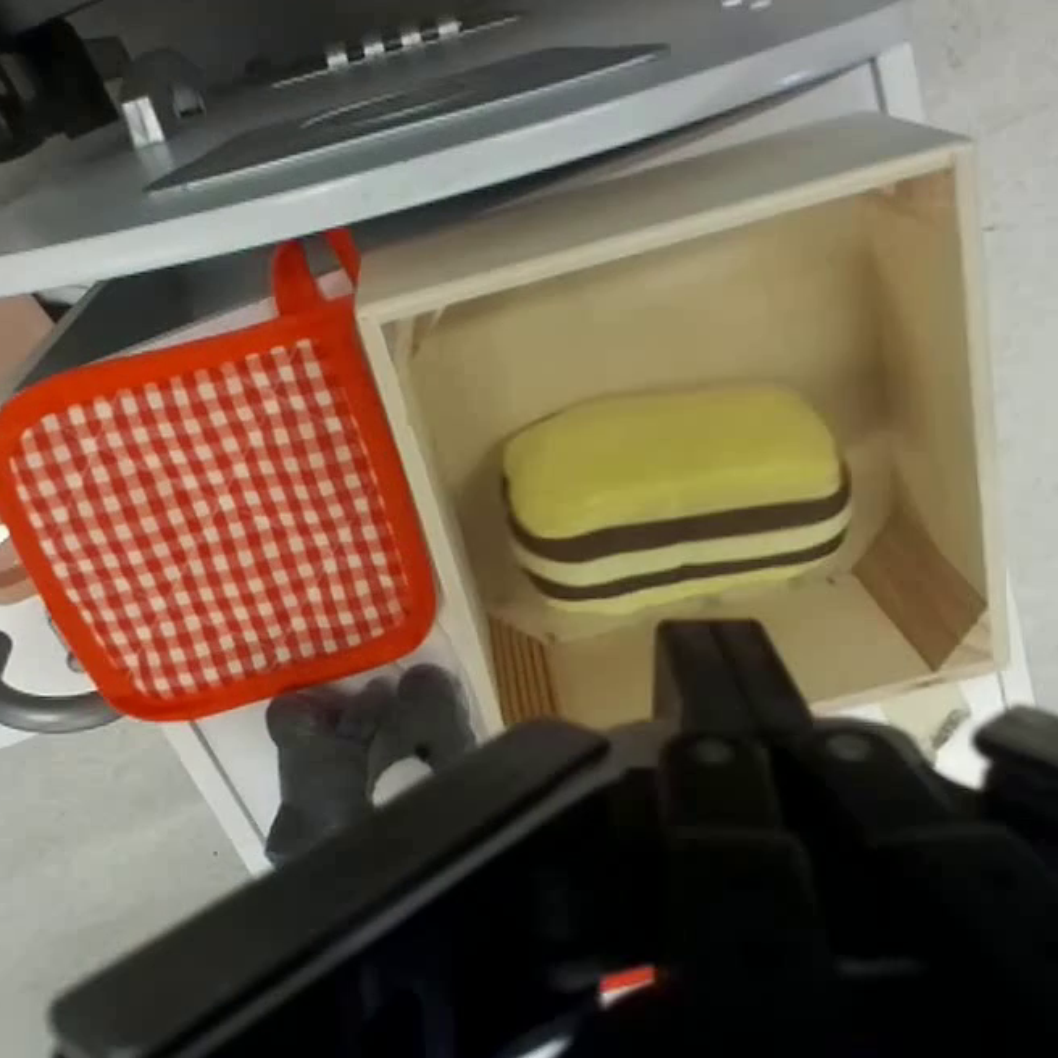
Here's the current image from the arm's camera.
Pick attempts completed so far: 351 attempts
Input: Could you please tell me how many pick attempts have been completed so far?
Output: So far, 351 pick attempts have been completed.
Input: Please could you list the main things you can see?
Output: Wooden box, yellow striped soft-looking object, checked potholder, dark grey object, grey equipment, black gripper
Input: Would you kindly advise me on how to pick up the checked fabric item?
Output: Grip it gently by its hanging loop or by one of its padded edges.
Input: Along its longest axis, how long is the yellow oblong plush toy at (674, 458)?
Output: roughly 84 millimeters
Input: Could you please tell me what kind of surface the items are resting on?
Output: A white tabletop
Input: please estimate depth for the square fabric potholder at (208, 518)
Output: roughly 326 millimeters
